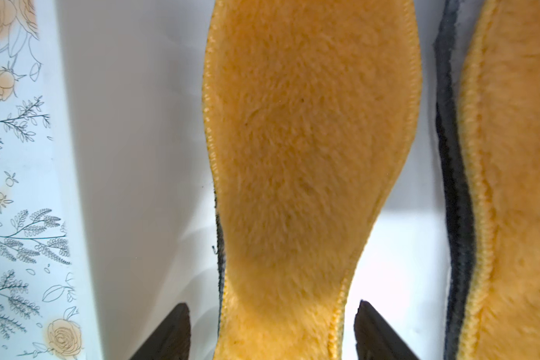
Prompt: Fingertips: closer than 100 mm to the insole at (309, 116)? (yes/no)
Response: yes

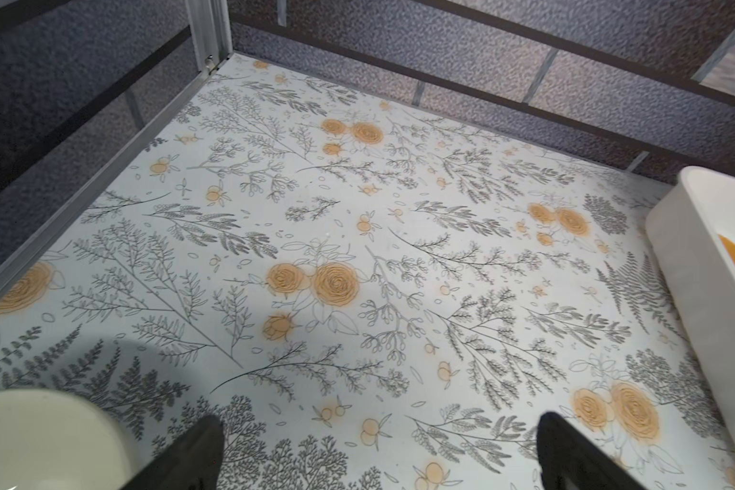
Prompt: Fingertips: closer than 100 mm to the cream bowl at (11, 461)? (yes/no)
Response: no

